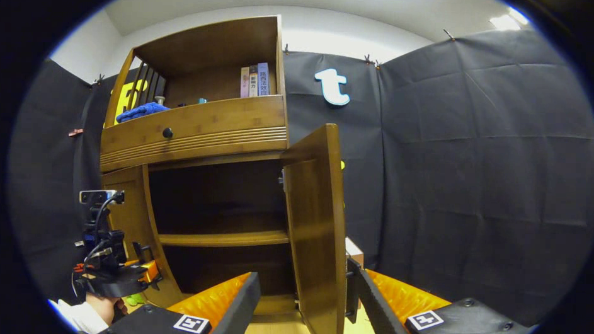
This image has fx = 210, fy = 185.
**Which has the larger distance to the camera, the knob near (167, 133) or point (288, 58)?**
Point (288, 58).

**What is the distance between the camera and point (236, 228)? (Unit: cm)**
56.6 centimetres.

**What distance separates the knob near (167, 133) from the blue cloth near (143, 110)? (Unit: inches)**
6.9 inches.

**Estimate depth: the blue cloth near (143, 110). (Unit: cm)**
44.1 centimetres.

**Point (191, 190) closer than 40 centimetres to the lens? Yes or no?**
No.

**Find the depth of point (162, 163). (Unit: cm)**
41.7 centimetres.

